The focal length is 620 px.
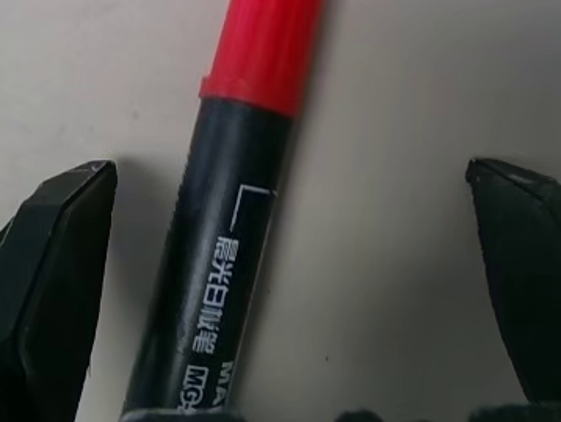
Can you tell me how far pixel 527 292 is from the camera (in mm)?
101

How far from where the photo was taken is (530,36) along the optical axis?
12.7 cm

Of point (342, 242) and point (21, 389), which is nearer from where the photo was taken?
point (21, 389)

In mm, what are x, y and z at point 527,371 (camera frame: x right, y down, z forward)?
(38, 24, 101)

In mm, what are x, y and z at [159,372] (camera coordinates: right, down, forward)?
(-22, 29, 112)

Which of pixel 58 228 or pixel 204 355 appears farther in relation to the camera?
pixel 204 355

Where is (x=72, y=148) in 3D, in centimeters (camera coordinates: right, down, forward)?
(-4.4, -1.3, 12.7)

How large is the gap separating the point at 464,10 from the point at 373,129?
0.031 metres

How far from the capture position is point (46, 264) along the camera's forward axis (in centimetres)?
8.5

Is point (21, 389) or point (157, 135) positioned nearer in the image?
point (21, 389)

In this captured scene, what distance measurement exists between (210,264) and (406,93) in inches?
2.10

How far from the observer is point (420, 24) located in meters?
0.126

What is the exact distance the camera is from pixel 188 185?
4.48 inches

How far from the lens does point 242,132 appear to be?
11.1 cm

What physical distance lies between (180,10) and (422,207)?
0.212 ft

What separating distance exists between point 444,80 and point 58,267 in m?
0.084

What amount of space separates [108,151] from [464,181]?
0.242 ft

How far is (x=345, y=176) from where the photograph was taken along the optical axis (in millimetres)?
128

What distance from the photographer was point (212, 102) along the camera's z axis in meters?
0.113

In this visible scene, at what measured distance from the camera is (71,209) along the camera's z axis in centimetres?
9.5

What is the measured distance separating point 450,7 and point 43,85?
87 millimetres
